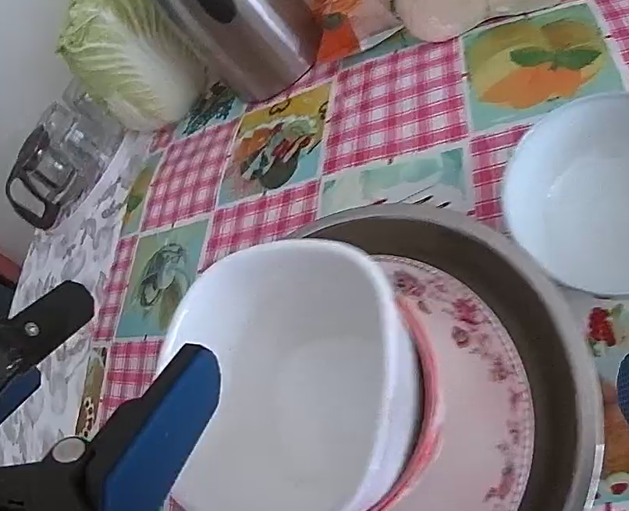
The surface at [513, 466] appears at a camera distance of 17.2 cm.
The surface at [618, 225] appears at a camera distance of 20.8 cm.
The surface at [481, 169] appears at a camera distance of 30.3 cm.
The surface at [51, 325] appears at a camera distance of 16.0 cm.
The surface at [58, 65] appears at a camera distance of 73.4 cm.
The surface at [319, 30] appears at a camera distance of 47.6 cm.
Measured from the camera, the surface at [412, 359] is 15.4 cm away.
Between the surface at [513, 466] and the surface at [618, 225], the distance is 13.2 cm.
